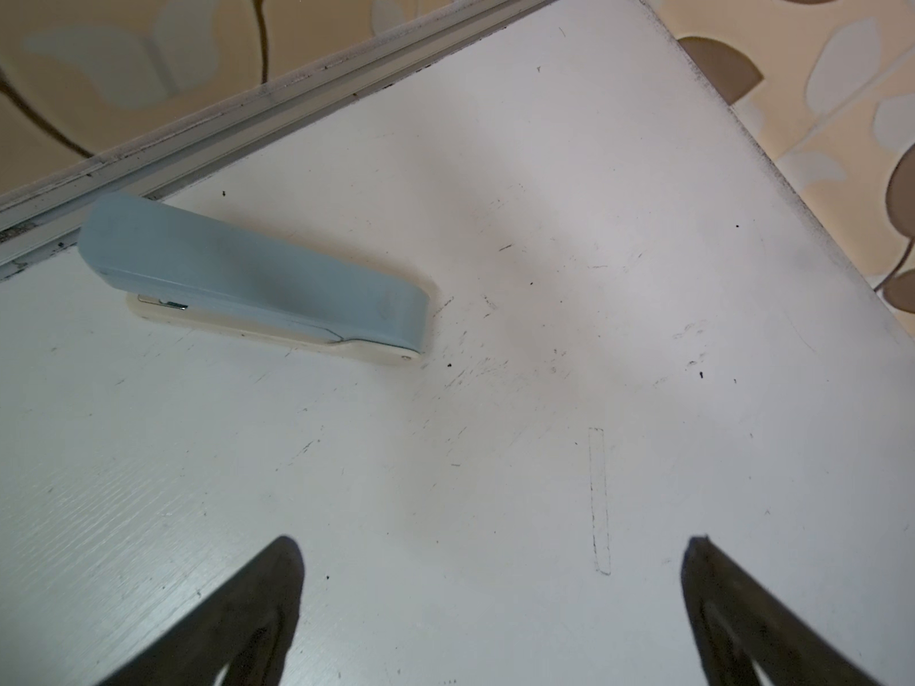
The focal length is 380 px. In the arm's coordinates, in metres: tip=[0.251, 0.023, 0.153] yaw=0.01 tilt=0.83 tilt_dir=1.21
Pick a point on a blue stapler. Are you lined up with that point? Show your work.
Blue stapler: at (203, 275)
Going straight down, the gripper lands at: (399, 507)
Offset right in the image ≈ -0.099 m
Offset up in the image ≈ 0.097 m
Image right, in the arm's axes = (cos(yaw), sin(yaw)) = (cos(0.01), sin(0.01)) = (1.000, 0.010)
Image up, in the arm's axes = (-sin(yaw), cos(yaw)) = (-0.010, 1.000)
Move = offset right · image right + offset up · image up = -0.099 · (1.000, 0.010) + 0.097 · (-0.010, 1.000) = (-0.100, 0.096) m
New position = tip + move = (0.251, 0.023) + (-0.100, 0.096) = (0.151, 0.119) m
Distance to move = √((-0.100)² + 0.096²) = 0.139 m
Lined up (within 0.02 m)? 0.139 ≥ 0.02, so no
